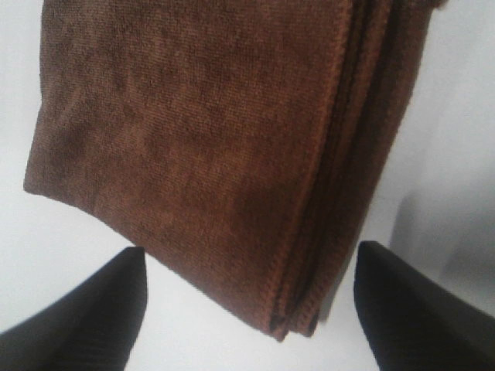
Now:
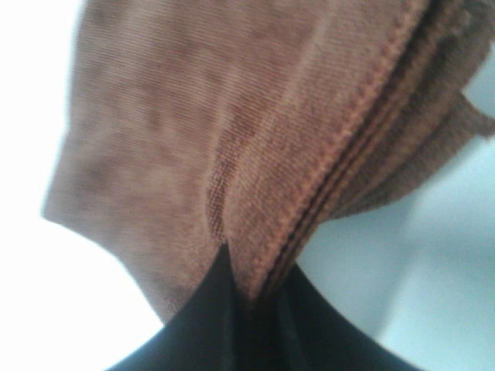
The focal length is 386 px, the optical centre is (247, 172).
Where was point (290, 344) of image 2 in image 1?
on the gripper
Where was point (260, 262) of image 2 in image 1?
moved
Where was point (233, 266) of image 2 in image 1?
on the gripper
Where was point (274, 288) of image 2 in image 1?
on the gripper
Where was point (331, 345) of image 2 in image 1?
on the gripper
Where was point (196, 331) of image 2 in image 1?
on the gripper
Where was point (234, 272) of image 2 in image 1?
on the gripper
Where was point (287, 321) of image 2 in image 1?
on the gripper
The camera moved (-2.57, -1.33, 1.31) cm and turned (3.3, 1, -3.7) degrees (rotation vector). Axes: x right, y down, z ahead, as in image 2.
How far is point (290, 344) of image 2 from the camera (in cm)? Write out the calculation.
Same point in image 1: it moves with the camera, so can't triangulate
Depth by eye ≈ 6.9 cm
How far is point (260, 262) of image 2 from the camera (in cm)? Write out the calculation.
Same point in image 1: it moved, so can't triangulate
Depth by eye ≈ 9.0 cm
